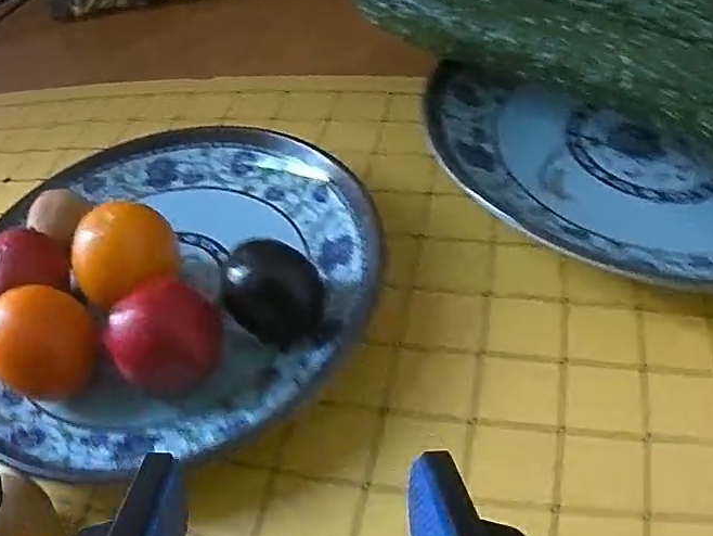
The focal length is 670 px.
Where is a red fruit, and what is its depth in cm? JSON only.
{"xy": [165, 330], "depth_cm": 16.3}
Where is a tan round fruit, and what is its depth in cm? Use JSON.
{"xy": [56, 213], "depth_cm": 21.1}
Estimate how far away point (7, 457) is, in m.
0.160
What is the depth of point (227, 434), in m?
0.159
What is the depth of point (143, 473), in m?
0.110
